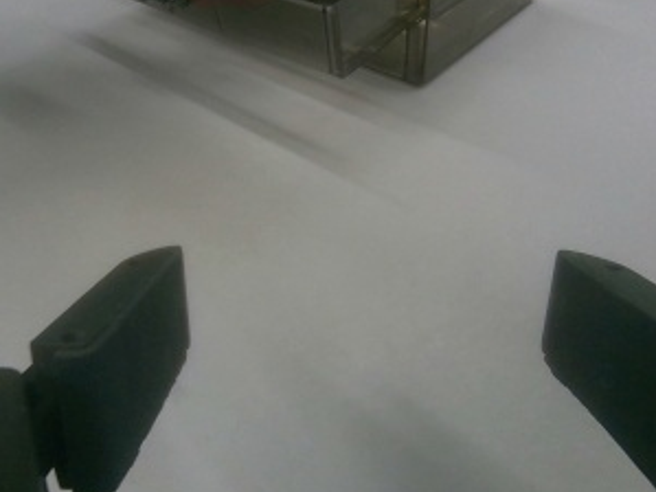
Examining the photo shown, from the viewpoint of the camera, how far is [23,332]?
0.17 meters

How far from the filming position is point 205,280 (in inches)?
7.08

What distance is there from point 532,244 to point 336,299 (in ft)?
0.26

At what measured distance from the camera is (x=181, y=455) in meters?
0.14

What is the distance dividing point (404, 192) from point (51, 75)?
0.23 m

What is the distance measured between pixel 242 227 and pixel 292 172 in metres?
0.04

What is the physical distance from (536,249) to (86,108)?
0.24 m

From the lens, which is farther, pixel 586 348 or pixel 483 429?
pixel 483 429

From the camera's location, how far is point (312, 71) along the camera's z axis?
10.57 inches

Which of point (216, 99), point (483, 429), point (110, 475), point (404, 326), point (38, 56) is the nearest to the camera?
point (110, 475)

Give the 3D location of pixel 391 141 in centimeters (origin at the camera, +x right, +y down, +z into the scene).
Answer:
(3.0, -4.9, 22.6)

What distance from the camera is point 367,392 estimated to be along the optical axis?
150mm

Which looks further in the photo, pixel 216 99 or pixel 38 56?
pixel 38 56

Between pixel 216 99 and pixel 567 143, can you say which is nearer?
pixel 567 143

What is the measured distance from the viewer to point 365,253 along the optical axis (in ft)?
0.60

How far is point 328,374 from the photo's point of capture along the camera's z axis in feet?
0.51

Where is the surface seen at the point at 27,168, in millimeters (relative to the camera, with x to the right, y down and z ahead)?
(-145, -38, 226)

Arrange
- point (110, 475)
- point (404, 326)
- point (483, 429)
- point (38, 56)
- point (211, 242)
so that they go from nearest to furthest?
point (110, 475) < point (483, 429) < point (404, 326) < point (211, 242) < point (38, 56)

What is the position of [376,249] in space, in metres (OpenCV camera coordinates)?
(0.019, 0.001, 0.185)

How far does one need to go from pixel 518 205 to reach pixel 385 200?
5.5 centimetres

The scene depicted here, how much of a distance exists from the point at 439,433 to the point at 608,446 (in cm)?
4.7

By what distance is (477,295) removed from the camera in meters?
0.17

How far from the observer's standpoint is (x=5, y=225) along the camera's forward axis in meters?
0.20
